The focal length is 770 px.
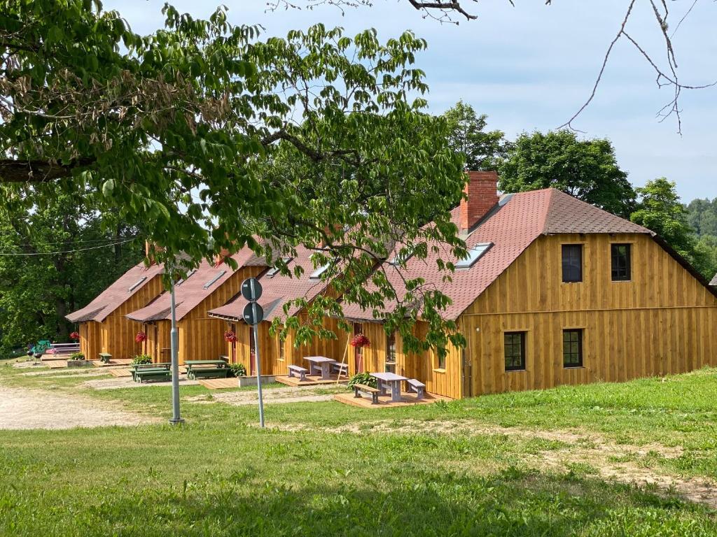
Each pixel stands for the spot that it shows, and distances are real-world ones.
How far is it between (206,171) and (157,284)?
41.3 meters

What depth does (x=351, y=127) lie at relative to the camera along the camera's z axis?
10195mm

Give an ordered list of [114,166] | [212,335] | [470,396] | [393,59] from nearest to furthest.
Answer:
[114,166]
[393,59]
[470,396]
[212,335]

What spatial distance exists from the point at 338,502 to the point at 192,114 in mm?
4065

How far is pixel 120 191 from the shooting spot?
221 inches

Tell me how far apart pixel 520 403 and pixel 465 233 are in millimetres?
9823

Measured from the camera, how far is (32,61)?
266 inches

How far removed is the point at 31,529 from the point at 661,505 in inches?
237

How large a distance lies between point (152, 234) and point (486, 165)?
46.2 metres

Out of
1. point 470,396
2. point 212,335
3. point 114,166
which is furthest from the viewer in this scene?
point 212,335

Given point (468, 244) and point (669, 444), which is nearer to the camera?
point (669, 444)

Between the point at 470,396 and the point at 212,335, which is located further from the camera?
the point at 212,335

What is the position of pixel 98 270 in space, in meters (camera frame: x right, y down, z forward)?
(-19.72, 0.19, 58.22)

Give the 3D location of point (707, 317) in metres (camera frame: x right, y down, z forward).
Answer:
(11.87, 1.66, 26.12)

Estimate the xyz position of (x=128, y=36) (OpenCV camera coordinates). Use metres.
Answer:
(-2.05, -2.08, 6.86)

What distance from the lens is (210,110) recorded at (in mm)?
6867

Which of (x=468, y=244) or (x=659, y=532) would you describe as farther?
(x=468, y=244)

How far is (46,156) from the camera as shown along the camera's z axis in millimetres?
7215

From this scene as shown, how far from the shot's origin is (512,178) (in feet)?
153

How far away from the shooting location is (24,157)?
7438 mm

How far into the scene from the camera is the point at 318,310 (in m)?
10.6

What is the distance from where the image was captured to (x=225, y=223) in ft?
22.7

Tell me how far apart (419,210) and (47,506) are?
555 centimetres
